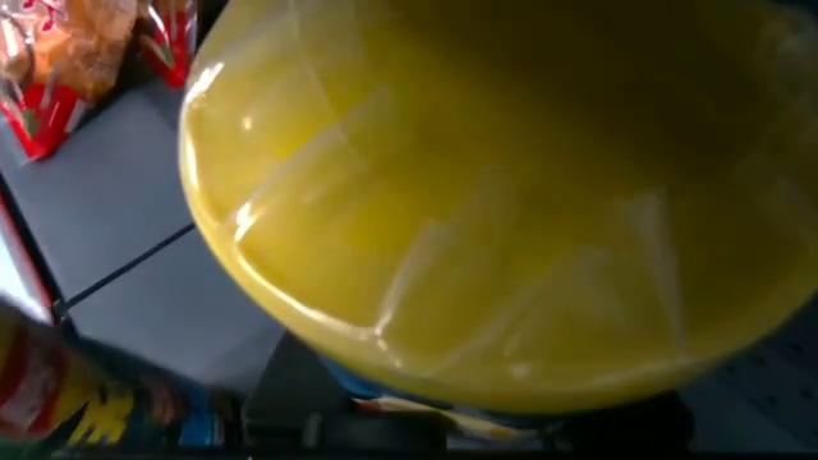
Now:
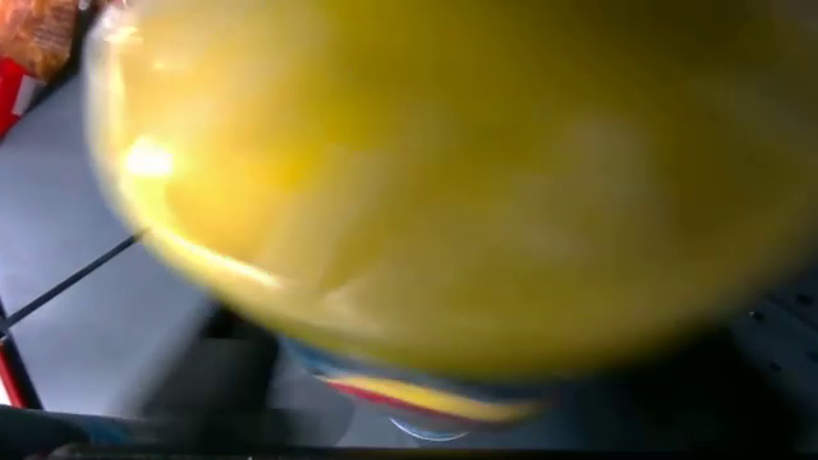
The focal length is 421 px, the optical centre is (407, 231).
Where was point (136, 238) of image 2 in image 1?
[173, 238]
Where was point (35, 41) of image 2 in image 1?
[89, 71]
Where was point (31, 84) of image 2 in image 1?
[82, 107]
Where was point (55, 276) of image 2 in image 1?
[105, 269]
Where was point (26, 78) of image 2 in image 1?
[78, 102]
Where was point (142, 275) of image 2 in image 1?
[180, 269]
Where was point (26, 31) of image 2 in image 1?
[84, 63]
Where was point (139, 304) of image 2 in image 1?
[178, 293]
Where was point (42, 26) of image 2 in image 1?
[98, 59]
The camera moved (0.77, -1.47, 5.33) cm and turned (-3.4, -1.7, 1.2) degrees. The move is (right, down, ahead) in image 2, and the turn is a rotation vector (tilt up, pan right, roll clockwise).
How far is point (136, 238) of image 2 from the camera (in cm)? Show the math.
Same point in image 1: (173, 238)
Lens distortion: small
Corrected for the turn = (173, 238) rotated by (3.4, 1.7, -1.2) degrees = (189, 218)
Disparity in x = 189 - 136 = 53 px
Pixels from centre = 189 - 407 = -218 px
Depth = (focal length × move right - pixels from centre × move ahead) / disparity = (421 × 0.77 - (-218) × 5.33) / 53 = (324.17 - (-1161.94)) / 53 = 1486.11 / 53 = 28.0 cm
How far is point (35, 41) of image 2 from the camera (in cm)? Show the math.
Same point in image 1: (89, 71)
Lens distortion: small
Corrected for the turn = (89, 71) rotated by (3.4, 1.7, -1.2) degrees = (97, 52)
Disparity in x = 97 - 35 = 62 px
Pixels from centre = 97 - 407 = -310 px
Depth = (focal length × move right - pixels from centre × move ahead) / disparity = (421 × 0.77 - (-310) × 5.33) / 62 = (324.17 - (-1652.3)) / 62 = 1976.47 / 62 = 31.9 cm
